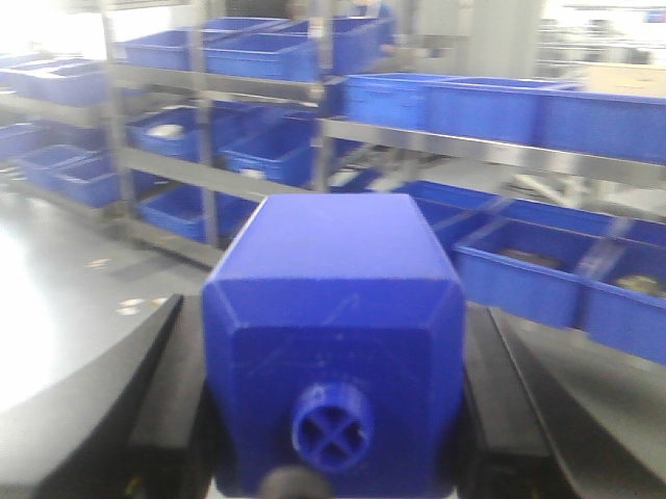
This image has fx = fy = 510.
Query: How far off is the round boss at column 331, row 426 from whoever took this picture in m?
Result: Approx. 0.08 m.
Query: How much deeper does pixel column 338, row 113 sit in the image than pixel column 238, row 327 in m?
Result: Approx. 1.76 m.
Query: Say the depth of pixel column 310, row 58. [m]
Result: Approx. 1.88 m.
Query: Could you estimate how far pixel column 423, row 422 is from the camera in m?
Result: Approx. 0.08 m.
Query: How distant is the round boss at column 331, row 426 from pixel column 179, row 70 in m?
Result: Approx. 2.42 m.
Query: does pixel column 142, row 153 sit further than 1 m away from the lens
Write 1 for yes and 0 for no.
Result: 1
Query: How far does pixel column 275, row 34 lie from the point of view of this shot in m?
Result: Approx. 2.12 m.
